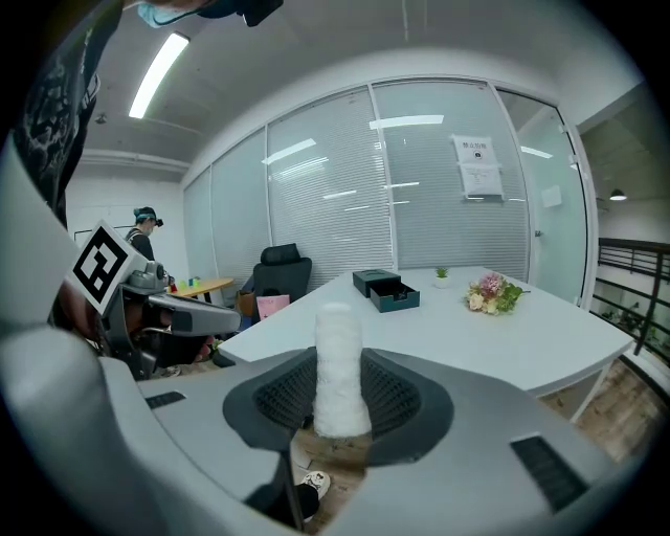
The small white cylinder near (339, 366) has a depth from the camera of 0.099 m.
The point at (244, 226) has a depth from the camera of 1.623 m.
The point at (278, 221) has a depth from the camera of 1.454 m.
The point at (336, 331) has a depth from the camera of 0.105 m.
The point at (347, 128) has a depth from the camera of 1.089 m.
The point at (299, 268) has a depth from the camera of 1.294 m.
